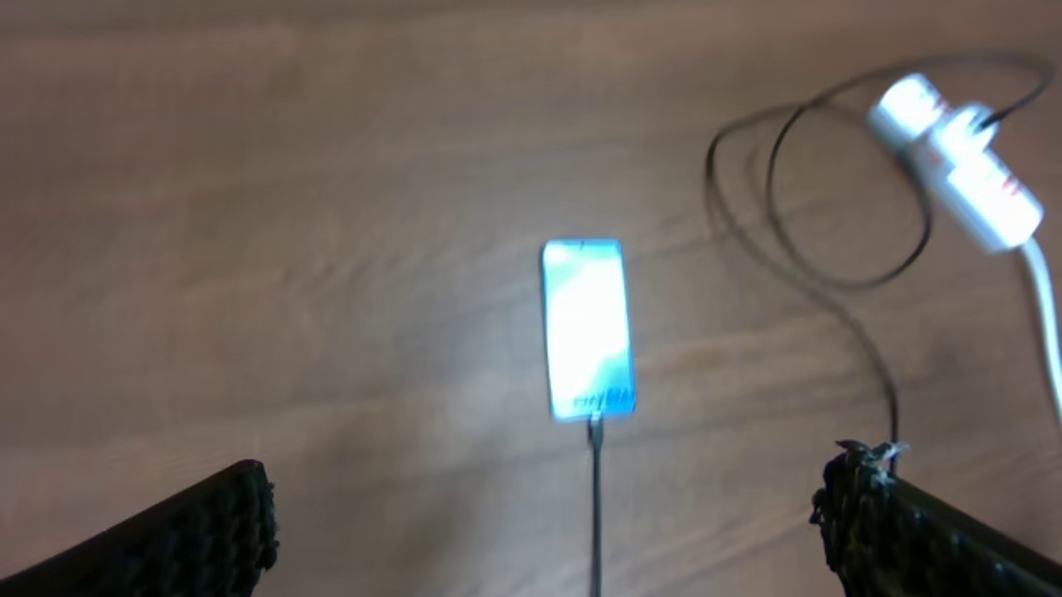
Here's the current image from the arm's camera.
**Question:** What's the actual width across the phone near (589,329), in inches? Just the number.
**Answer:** 3.1

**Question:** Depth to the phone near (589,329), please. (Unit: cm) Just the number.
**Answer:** 48.6

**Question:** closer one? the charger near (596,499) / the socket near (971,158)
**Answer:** charger

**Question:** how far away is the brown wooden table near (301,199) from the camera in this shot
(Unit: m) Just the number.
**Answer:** 0.484

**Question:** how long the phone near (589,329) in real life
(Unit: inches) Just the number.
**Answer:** 6.4

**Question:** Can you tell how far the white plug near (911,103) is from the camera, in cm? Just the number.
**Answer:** 56.1

